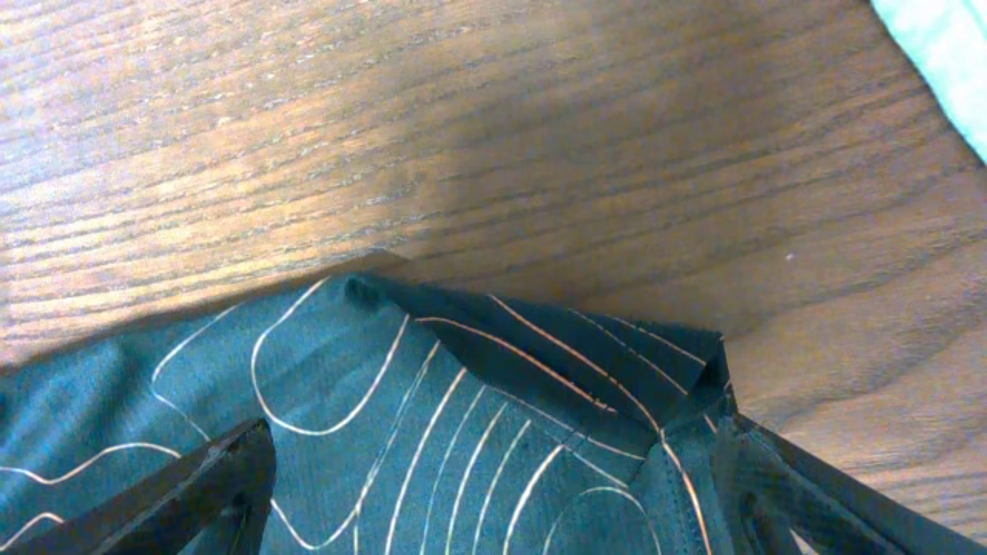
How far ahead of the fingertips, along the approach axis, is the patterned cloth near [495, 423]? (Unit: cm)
approx. 3.8 centimetres
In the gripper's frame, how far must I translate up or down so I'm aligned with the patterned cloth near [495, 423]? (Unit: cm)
2.4 centimetres down
